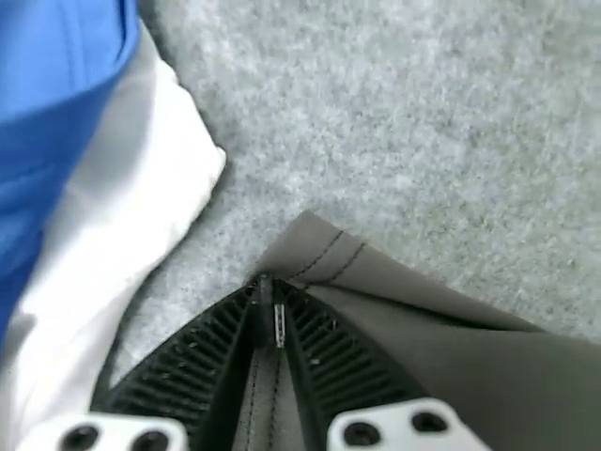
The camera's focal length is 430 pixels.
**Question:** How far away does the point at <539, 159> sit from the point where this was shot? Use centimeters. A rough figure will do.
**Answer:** approximately 12 cm

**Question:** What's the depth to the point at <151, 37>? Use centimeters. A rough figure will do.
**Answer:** approximately 12 cm

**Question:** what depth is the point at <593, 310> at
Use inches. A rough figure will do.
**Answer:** approximately 5 in

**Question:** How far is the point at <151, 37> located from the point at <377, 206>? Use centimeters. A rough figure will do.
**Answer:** approximately 8 cm

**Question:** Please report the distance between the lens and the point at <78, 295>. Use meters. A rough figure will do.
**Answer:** approximately 0.11 m

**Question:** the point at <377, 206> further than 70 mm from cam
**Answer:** yes

